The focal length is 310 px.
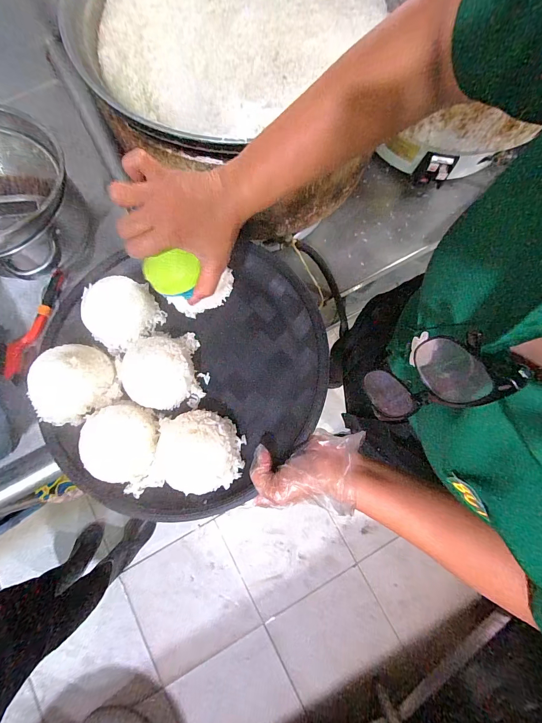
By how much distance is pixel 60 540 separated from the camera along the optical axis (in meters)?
1.273

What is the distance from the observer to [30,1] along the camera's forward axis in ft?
1.624

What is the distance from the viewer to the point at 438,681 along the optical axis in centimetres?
108.0

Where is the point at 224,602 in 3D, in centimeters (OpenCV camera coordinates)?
(-17.8, 93.0, 121.6)

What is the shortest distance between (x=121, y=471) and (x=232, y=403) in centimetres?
14.2

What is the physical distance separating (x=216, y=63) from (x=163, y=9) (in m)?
0.151

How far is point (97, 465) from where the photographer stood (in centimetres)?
34.1

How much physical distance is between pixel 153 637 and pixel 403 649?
0.944m

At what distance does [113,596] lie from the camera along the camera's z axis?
1325 millimetres

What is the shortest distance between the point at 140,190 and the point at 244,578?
1369 mm

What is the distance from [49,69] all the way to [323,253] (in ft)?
2.007

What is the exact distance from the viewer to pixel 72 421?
369 mm

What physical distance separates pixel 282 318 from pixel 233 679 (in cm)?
149.3

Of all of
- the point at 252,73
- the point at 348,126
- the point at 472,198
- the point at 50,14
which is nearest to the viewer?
the point at 348,126

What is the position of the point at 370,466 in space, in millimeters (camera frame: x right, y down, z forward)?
(104, 109, 329)

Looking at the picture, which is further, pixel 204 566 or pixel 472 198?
pixel 204 566

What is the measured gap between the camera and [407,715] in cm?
98.5

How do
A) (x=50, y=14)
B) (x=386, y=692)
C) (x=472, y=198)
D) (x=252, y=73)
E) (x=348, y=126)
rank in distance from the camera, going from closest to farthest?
(x=348, y=126) → (x=252, y=73) → (x=50, y=14) → (x=472, y=198) → (x=386, y=692)

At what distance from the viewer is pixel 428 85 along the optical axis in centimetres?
25.6

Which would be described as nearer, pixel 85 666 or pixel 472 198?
pixel 472 198

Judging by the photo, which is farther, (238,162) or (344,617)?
(344,617)

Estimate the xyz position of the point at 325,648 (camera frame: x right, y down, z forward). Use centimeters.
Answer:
(20.4, 107.4, 117.9)

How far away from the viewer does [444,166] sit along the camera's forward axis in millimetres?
691
